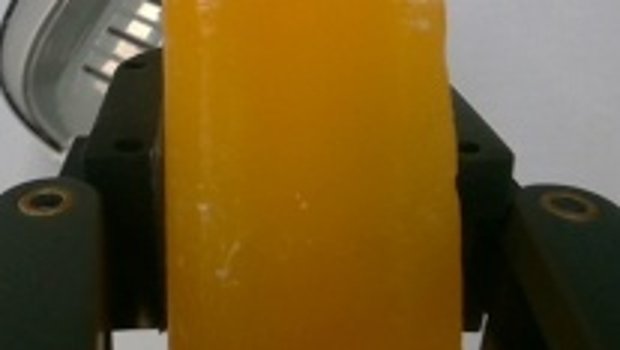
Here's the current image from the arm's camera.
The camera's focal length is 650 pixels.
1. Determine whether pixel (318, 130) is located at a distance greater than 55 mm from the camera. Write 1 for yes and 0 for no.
1
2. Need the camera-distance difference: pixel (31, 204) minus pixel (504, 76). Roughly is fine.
-179 mm
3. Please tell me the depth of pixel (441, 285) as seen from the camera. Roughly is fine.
79 mm
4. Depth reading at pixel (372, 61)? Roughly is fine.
77 mm
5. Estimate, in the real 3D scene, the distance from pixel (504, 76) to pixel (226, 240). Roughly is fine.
203 mm
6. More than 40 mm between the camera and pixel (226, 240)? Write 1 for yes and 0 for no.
1
